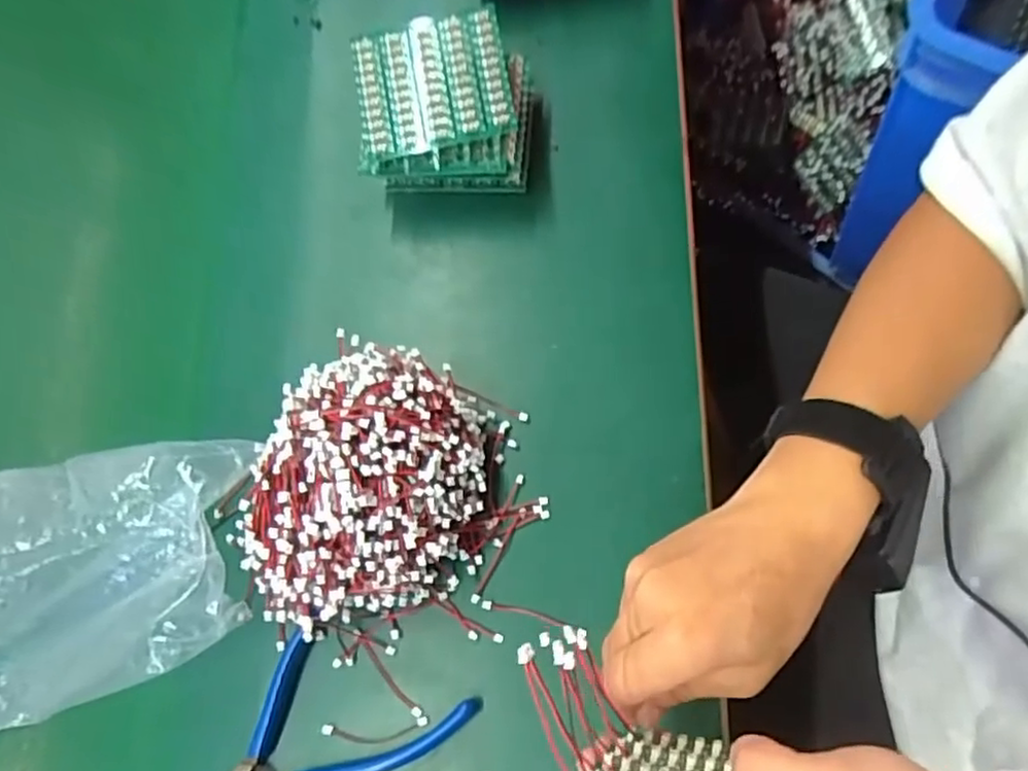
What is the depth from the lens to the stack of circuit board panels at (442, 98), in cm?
41.9
